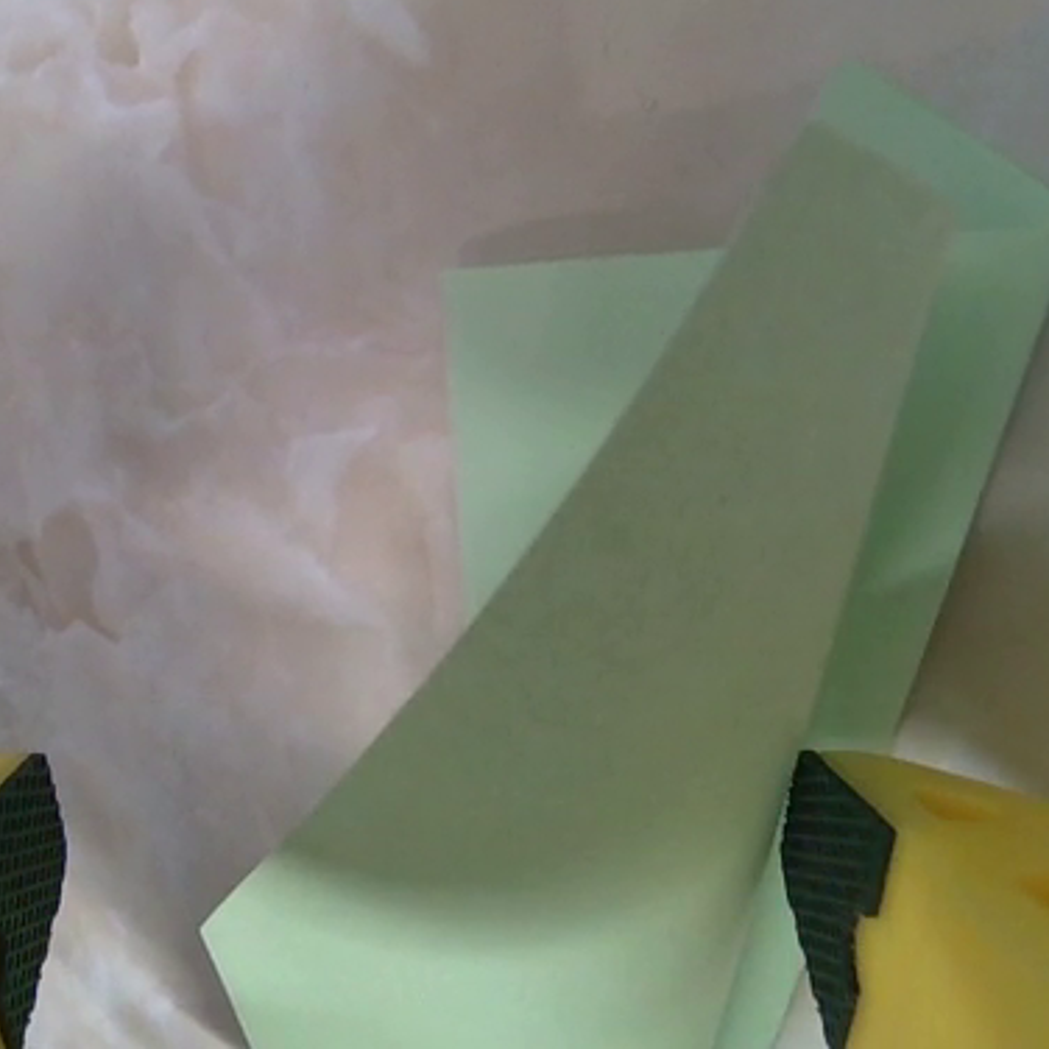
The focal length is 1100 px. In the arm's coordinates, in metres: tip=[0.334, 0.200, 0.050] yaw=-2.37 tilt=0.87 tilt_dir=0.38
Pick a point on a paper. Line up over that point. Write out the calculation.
Paper: at (698, 604)
Going straight down, the gripper lands at: (690, 677)
Offset right in the picture: about 0.015 m
Offset up in the picture: about 0.018 m
Picture right, in the arm's axes = (cos(yaw), sin(yaw)) = (cos(-2.37), sin(-2.37)) = (-0.717, -0.697)
Picture up, in the arm's axes = (-sin(yaw), cos(yaw)) = (0.697, -0.717)
Move = offset right * picture right + offset up * picture up = 0.015 * (-0.717, -0.697) + 0.018 * (0.697, -0.717) = (0.002, -0.023) m
Target = tip + move = (0.334, 0.200) + (0.002, -0.023) = (0.336, 0.177) m
Length of the move = sqrt(0.002^2 + (-0.023)^2) = 0.023 m
Already lined up (within 0.02 m)? 0.023 >= 0.02, so no
